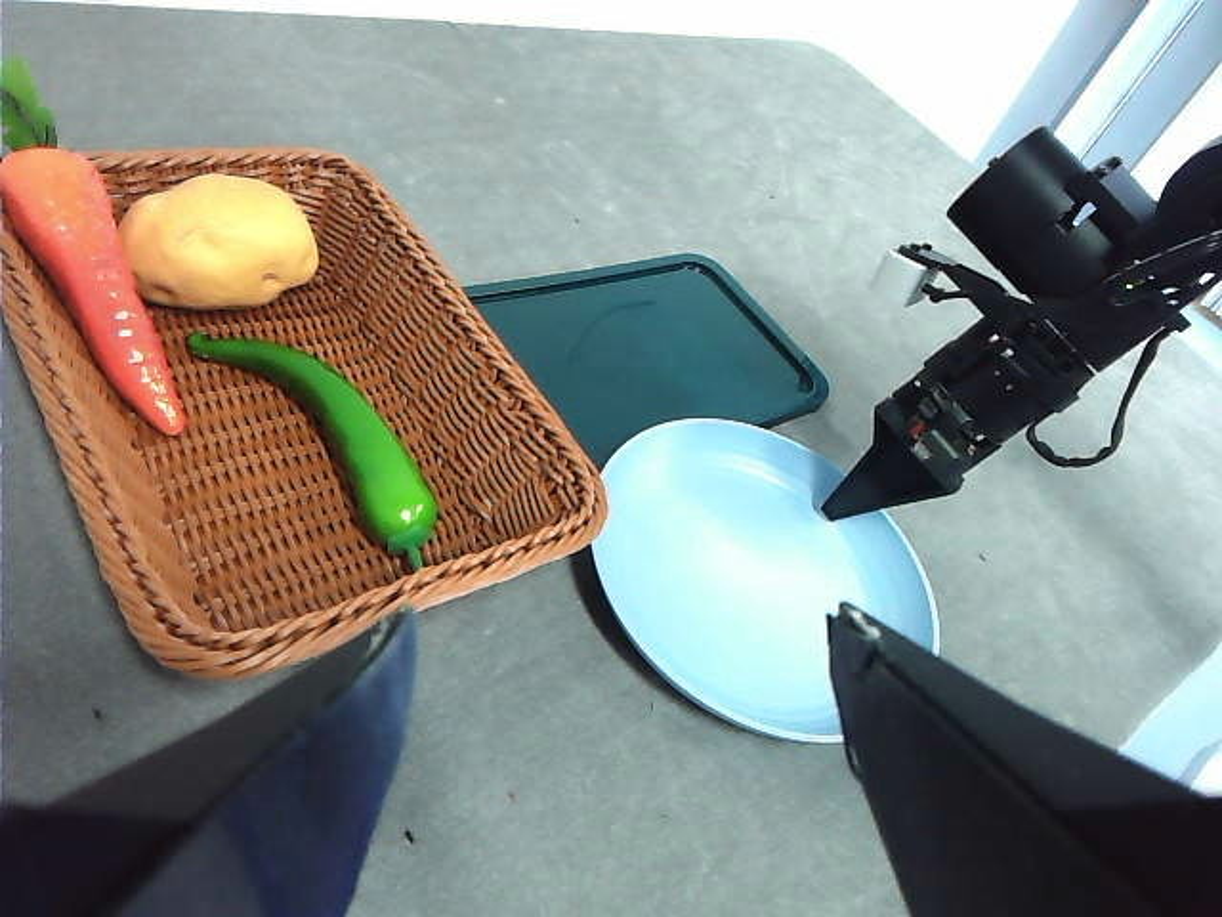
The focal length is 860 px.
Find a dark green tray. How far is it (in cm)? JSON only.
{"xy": [659, 344], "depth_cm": 57.7}
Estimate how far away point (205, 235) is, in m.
0.407
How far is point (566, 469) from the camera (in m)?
0.402
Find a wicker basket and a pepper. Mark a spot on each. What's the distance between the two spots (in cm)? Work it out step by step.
Wicker basket: pixel (501, 409), depth ≈ 42.6 cm
Pepper: pixel (335, 436), depth ≈ 39.7 cm
Difference in the image plane ≈ 7.3 cm
Depth difference = 42.6 − 39.7 = 2.9 cm
Distance = √(difference in the image plane² + depth difference²) = √(7.3² + 2.9²) = 7.9 cm
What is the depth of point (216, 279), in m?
0.415
